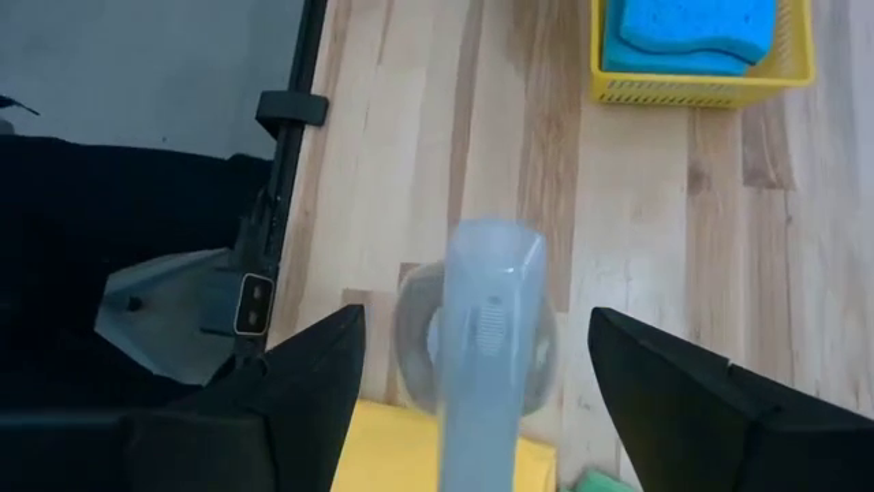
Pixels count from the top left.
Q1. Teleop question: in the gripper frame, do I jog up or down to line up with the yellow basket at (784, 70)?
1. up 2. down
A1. 1

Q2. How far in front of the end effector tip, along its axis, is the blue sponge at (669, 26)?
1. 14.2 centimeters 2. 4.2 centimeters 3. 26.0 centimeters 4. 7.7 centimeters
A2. 3

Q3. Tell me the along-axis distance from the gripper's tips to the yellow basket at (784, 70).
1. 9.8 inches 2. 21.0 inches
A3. 1

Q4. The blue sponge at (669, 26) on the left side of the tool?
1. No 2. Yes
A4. 1

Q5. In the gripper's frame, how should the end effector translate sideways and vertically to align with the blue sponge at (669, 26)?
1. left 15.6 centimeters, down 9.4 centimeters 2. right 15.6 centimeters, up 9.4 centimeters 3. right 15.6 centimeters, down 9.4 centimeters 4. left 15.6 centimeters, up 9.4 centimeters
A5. 2

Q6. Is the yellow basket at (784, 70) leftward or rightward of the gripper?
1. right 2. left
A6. 1

